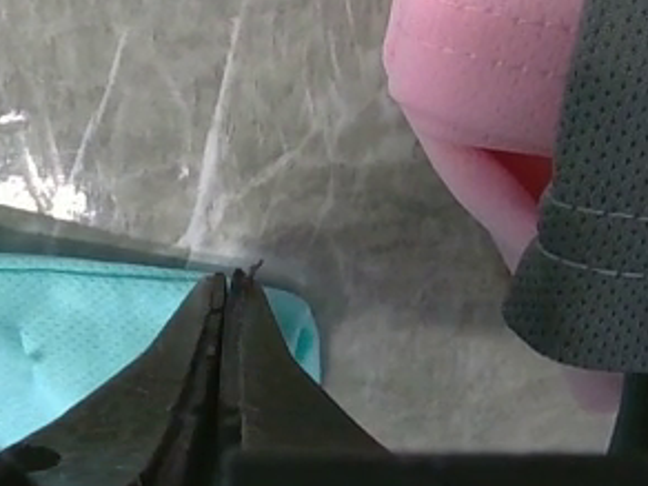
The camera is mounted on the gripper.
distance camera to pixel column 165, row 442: 0.081m
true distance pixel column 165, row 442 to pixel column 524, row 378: 0.101m
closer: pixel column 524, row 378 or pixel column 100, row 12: Pixel column 100, row 12
